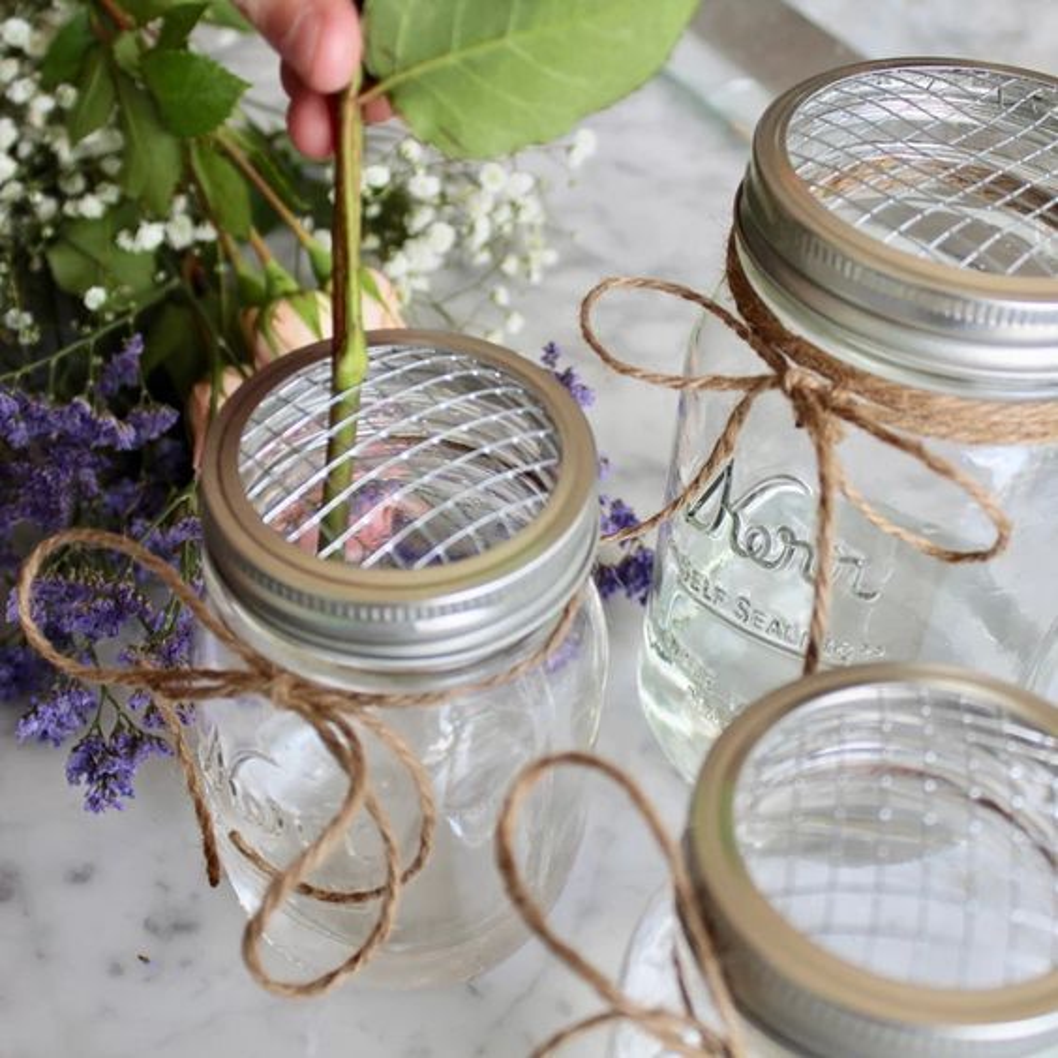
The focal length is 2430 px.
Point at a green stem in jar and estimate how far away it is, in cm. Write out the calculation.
Position in the image: (346, 319)
Endpoints: (338, 556), (357, 72)
Span in pixels = sqrt((357 - 338)^2 + (556 - 72)^2) = 484 px
Actual span ≈ 8.7 cm
Depth = focal length * actual span / span in pixels = 2430 * 8.7 / 484 = 43.7 cm
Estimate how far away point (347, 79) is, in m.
0.433
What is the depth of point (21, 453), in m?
0.549
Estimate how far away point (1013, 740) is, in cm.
40.8
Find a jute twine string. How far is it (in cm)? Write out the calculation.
Position in the image: (302, 702)
Endpoints: (44, 541), (415, 875)
Span in pixels = sqrt((415 - 44)^2 + (875 - 541)^2) = 499 px
Actual span ≈ 8.6 cm
Depth = focal length * actual span / span in pixels = 2430 * 8.6 / 499 = 41.9 cm
